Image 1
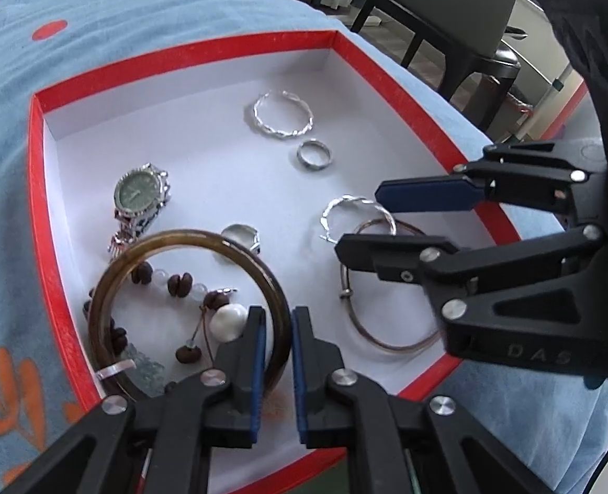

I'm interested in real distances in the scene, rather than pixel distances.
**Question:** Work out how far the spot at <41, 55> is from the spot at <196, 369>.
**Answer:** 298 mm

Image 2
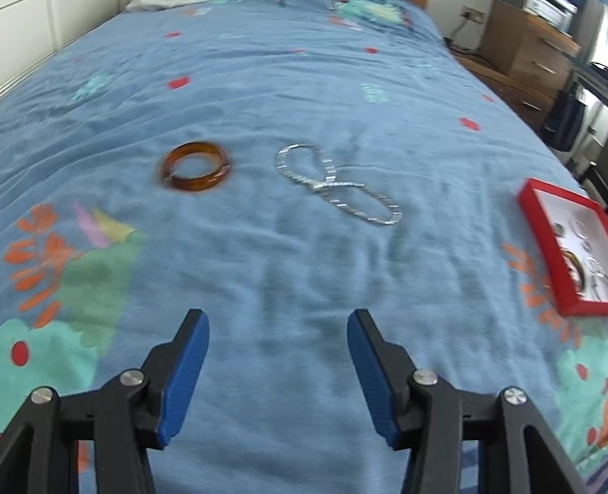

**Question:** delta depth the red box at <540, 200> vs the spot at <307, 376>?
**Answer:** 127 mm

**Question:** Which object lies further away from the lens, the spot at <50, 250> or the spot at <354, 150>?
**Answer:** the spot at <354, 150>

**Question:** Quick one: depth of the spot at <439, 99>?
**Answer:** 597 mm

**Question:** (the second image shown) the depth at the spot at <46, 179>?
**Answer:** 290 mm

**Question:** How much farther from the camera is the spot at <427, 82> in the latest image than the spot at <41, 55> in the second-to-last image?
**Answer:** 483 mm

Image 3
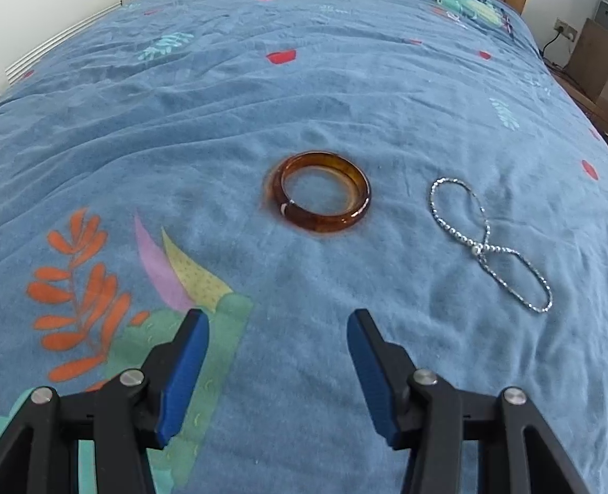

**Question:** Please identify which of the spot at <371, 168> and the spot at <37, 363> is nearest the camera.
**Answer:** the spot at <37, 363>

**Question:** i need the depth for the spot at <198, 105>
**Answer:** 285 mm

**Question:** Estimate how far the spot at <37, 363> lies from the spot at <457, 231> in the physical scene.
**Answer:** 328 mm

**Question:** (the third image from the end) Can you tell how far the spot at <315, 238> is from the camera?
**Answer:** 157 mm

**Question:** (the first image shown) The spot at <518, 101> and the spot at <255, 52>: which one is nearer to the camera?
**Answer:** the spot at <255, 52>

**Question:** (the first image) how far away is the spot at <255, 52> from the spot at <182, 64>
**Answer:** 48 mm

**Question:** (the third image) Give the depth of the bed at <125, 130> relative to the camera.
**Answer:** 257 mm

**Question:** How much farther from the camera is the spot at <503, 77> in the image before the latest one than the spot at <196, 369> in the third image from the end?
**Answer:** 1232 mm

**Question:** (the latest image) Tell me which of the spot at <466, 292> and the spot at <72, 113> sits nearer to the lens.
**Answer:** the spot at <466, 292>

